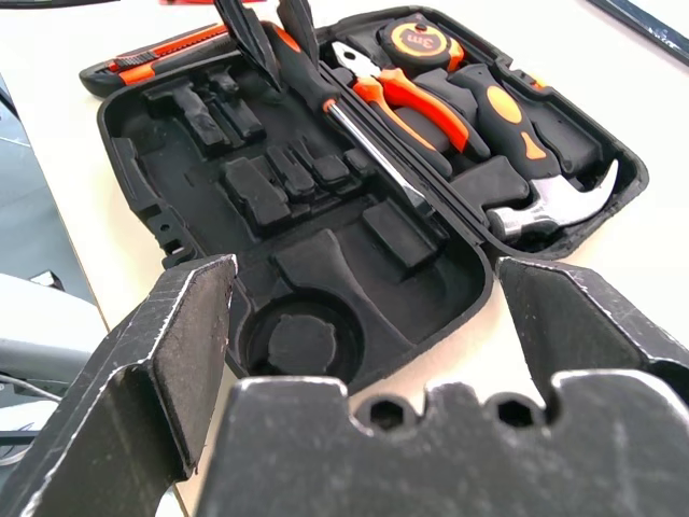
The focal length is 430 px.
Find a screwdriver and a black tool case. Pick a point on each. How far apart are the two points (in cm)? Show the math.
Screwdriver: pixel (319, 94), depth ≈ 27.3 cm
Black tool case: pixel (352, 282), depth ≈ 21.5 cm
Offset across the image ≈ 11.8 cm
Depth offset = 27.3 − 21.5 = 5.8 cm
Total distance = √(offset across the image² + depth offset²) = √(11.8² + 5.8²) = 13.1 cm
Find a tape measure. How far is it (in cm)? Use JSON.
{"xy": [415, 43], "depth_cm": 33.0}
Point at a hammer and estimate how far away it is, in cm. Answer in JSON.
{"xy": [561, 205], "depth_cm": 25.6}
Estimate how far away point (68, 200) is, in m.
0.26
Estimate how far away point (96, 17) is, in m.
0.38
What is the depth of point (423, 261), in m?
0.23
